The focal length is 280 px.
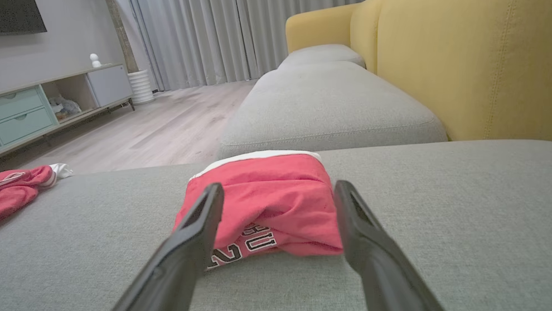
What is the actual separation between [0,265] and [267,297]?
31.6cm

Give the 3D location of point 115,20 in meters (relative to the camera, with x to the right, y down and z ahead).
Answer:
(-1.749, -1.462, 3.007)

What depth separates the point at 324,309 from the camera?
0.631 feet

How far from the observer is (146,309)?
60 mm

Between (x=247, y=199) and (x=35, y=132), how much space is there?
7.966ft

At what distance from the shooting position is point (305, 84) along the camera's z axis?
1.025m

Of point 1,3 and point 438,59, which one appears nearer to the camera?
point 438,59

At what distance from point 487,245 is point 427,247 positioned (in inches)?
1.91

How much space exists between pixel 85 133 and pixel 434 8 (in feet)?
8.853

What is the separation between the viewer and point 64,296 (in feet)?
0.771

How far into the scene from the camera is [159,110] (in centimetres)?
282.4

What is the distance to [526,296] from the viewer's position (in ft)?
0.590

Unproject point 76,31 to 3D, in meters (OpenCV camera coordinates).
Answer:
(-1.994, -1.237, 2.733)

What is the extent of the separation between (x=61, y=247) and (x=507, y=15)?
2.469 ft

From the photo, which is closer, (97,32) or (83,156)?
(83,156)

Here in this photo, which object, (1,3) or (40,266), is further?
(1,3)

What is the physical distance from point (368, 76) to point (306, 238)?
981 millimetres

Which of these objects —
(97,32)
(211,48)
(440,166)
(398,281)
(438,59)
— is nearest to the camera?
(398,281)

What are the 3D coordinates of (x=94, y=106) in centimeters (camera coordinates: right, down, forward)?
(-167.6, -45.3, 253.0)

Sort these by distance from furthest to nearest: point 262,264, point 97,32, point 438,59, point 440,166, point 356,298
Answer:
point 97,32 → point 438,59 → point 440,166 → point 262,264 → point 356,298

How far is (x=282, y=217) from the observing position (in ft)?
0.694

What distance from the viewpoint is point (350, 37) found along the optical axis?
2.569 metres

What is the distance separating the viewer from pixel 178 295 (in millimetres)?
66
